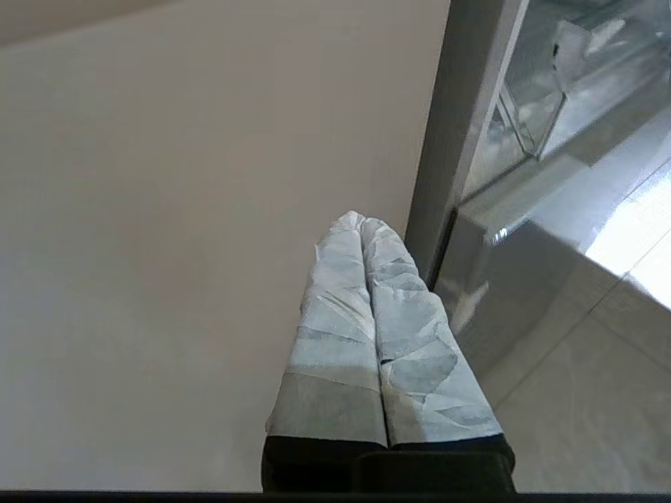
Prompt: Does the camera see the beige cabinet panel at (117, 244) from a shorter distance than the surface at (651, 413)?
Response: Yes

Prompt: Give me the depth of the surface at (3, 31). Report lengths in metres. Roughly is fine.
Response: Around 0.17m.

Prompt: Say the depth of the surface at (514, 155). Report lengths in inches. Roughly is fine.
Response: About 22in from the camera.

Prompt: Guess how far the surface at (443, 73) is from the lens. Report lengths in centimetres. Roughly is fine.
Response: Depth: 42cm.

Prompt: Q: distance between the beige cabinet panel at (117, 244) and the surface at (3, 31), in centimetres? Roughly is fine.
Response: It comes to 12cm.

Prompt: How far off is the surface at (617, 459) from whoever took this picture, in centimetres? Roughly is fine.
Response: I'd say 107cm.

